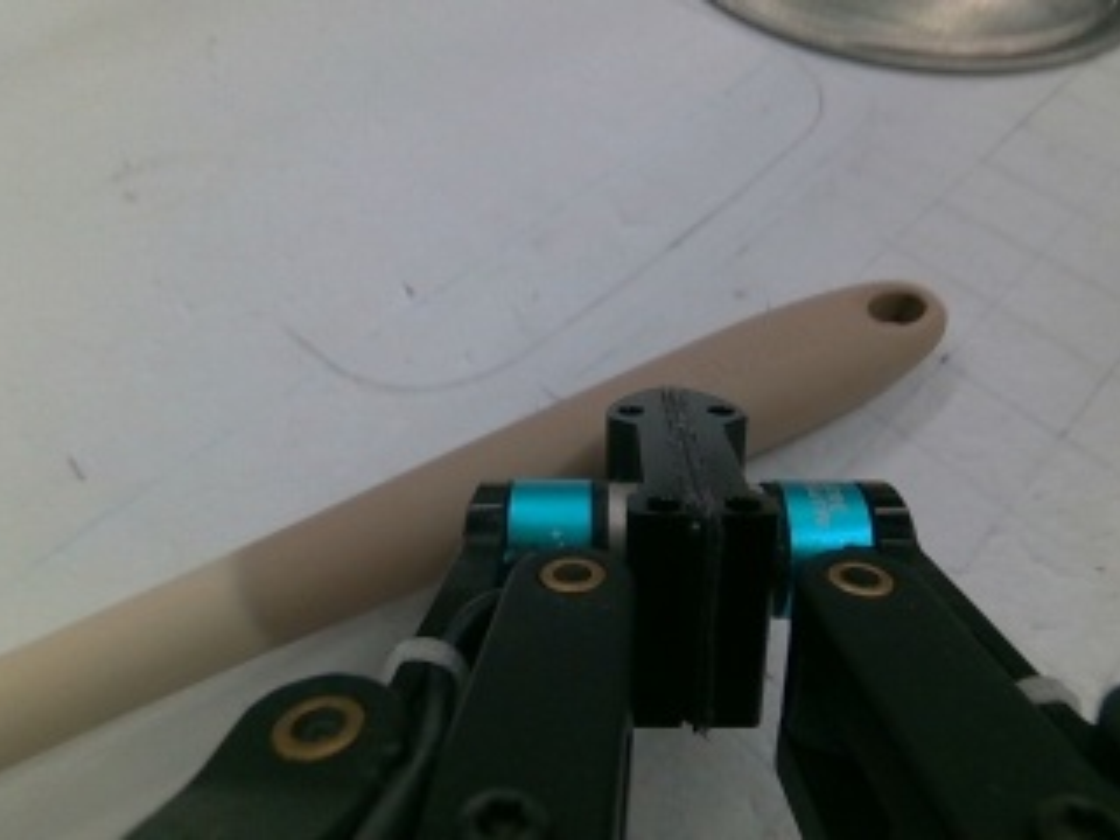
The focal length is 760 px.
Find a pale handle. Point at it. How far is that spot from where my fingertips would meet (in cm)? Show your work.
Where the fingertips would meet: at (664, 462), depth ≈ 11.2 cm
Pale handle: at (803, 358), depth ≈ 10.7 cm
Ahead = object depth − fingertip depth = 10.7 − 11.2 = -0.5 cm
Right of the fingertips ≈ 1.9 cm
Down from the fingertips ≈ -1.5 cm
Straight-line distance = √(ahead² + right² + down²) = √((-0.5)² + 1.9² + (-1.5)²) = 2.5 cm
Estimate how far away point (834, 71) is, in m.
0.196
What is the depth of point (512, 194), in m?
0.167
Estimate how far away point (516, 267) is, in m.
0.154
